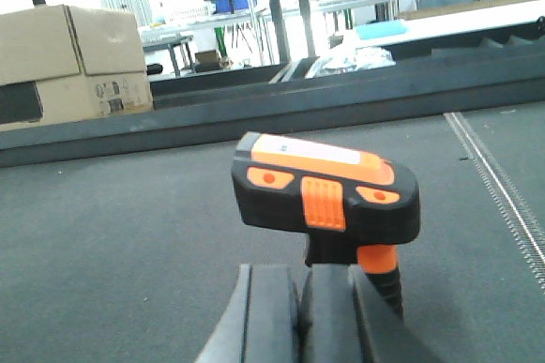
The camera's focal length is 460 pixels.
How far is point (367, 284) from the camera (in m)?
0.108
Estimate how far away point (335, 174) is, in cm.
25.0
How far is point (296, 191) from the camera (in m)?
0.241
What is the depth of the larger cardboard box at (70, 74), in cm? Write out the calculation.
Actual size ≈ 22.0 cm
Edge pixels: (62, 5), (76, 120)
Size in pixels = √((76 − 62)² + (120 − 5)²) = 116 px
Depth = focal length × actual size / size in pixels = 460 × 22.0 / 116 = 87.2 cm
